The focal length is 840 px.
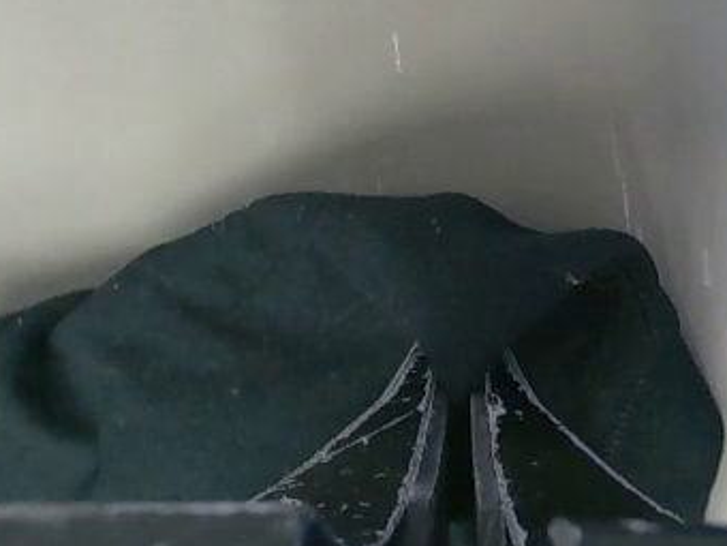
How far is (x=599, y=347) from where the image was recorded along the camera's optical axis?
0.136 meters

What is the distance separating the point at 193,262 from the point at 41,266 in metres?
0.051

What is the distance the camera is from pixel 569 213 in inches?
5.74

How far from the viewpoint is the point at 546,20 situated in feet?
0.447

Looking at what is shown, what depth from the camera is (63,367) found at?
0.196 meters

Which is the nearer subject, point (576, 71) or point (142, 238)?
point (576, 71)

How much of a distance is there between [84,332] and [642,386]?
0.118 metres

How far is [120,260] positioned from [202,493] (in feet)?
0.179

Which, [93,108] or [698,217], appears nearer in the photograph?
[698,217]

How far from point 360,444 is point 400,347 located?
0.190 ft

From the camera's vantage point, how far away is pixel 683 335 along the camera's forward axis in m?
0.143

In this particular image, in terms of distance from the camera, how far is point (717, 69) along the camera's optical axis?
0.416ft

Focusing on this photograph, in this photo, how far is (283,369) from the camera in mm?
169

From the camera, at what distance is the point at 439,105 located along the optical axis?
0.491 ft

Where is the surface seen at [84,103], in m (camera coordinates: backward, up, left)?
(-0.186, 0.036, 0.058)

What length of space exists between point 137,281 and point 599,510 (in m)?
0.129

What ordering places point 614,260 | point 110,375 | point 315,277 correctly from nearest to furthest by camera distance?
point 614,260
point 315,277
point 110,375

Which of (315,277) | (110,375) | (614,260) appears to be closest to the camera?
(614,260)

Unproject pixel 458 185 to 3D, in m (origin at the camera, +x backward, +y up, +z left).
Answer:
(-0.153, 0.016, -0.018)

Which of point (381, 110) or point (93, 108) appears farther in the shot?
point (93, 108)

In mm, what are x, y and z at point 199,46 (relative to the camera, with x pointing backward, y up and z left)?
(-168, 44, 32)

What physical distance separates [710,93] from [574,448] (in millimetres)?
69

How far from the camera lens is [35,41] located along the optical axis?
186 mm
